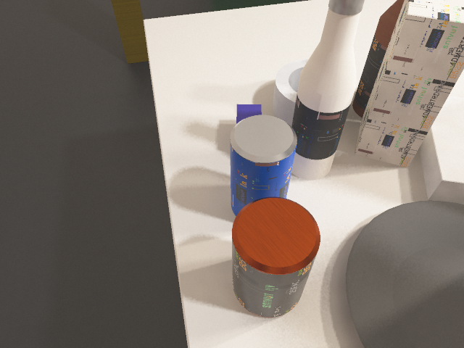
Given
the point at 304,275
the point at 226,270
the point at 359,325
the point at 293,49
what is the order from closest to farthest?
the point at 304,275, the point at 359,325, the point at 226,270, the point at 293,49

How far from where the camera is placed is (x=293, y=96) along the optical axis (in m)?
0.511

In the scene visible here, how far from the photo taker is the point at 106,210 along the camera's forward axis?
1.177 metres

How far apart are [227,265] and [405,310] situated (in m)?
0.186

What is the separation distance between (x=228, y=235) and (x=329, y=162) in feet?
0.515

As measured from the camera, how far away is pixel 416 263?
15.69 inches

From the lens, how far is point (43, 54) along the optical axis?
1740 millimetres

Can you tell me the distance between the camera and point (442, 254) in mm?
405

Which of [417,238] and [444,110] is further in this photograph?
[444,110]

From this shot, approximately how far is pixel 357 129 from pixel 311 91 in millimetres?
190

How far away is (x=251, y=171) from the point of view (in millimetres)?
354

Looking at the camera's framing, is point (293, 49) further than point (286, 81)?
Yes

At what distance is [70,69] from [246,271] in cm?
164.3

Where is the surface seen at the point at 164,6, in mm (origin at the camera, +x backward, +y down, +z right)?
(-2028, -925, -375)

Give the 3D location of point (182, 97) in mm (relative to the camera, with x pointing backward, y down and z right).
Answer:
(-585, -122, -79)

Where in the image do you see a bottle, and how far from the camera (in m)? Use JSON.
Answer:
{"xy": [326, 91], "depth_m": 0.370}

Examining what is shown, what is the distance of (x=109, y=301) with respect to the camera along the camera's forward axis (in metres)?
0.992

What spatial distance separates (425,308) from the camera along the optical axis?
1.207 feet
